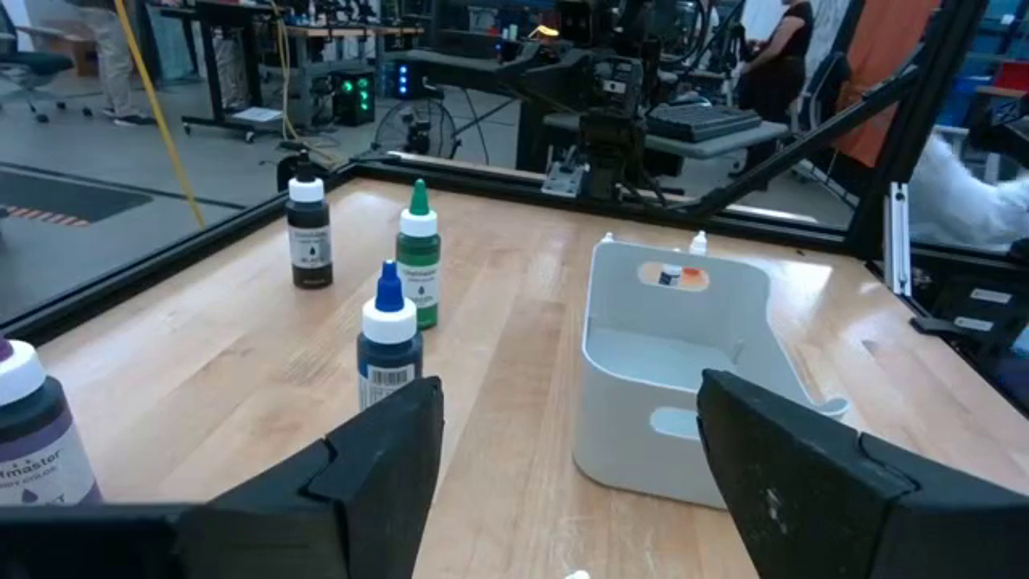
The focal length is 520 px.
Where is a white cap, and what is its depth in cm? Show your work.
Pixel: (23, 375)
Edge pixels: (23, 343), (23, 398)
Size in the image = 398 - 343 = 55 px
Physical size ≈ 2.2 cm
Distance = focal length · physical size / size in the image = 520 · 2.2 / 55 = 20.8 cm
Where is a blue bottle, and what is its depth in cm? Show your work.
Pixel: (391, 338)
Edge pixels: (360, 335), (420, 335)
Size in the image = 420 - 360 = 60 px
Physical size ≈ 3.0 cm
Distance = focal length · physical size / size in the image = 520 · 3.0 / 60 = 26.0 cm
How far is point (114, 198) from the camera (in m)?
2.66
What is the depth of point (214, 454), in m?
0.29
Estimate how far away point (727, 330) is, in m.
0.43
